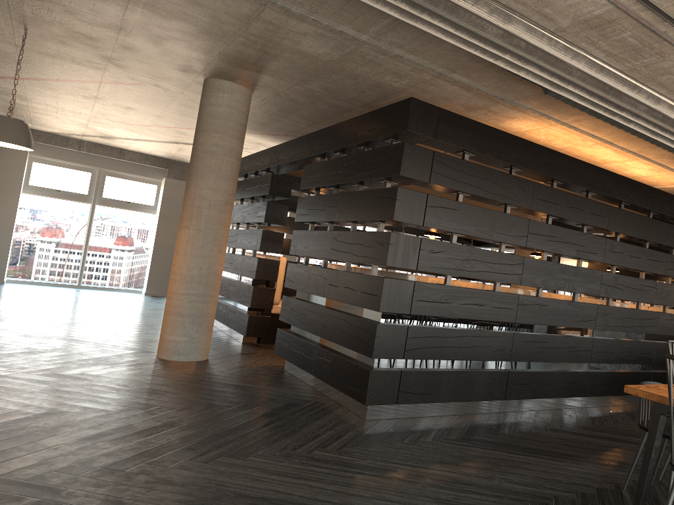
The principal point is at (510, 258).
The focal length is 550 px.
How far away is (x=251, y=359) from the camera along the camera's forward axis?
651 centimetres

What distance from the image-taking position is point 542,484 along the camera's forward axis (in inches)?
142

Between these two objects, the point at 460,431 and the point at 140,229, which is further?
the point at 140,229

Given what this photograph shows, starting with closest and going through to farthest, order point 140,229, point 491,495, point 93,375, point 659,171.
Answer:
point 491,495 < point 93,375 < point 659,171 < point 140,229

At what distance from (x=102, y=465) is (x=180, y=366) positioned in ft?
9.51

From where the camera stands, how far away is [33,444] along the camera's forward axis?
10.3 ft

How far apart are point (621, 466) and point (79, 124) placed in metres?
10.9

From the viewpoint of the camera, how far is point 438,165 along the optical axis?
4.83 metres

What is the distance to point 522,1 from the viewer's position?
3.54 metres

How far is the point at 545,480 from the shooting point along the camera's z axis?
3684 millimetres

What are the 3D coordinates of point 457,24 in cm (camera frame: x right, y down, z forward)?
(-32, -138, 324)

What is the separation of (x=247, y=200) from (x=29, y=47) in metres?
3.28

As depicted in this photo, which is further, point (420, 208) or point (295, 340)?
point (295, 340)

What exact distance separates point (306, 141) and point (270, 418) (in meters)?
3.53

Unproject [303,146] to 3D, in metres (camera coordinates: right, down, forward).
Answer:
(-2.49, -1.34, 6.57)

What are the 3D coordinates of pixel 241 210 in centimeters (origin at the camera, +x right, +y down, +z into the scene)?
(-409, -73, 833)

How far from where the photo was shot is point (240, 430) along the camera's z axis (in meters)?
3.88

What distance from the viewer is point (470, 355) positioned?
5155 millimetres

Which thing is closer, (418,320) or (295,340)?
(418,320)

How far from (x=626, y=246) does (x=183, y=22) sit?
495cm

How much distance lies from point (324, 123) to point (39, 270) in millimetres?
8615

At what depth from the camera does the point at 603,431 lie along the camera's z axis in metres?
5.31

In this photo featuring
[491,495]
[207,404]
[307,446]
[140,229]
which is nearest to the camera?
[491,495]
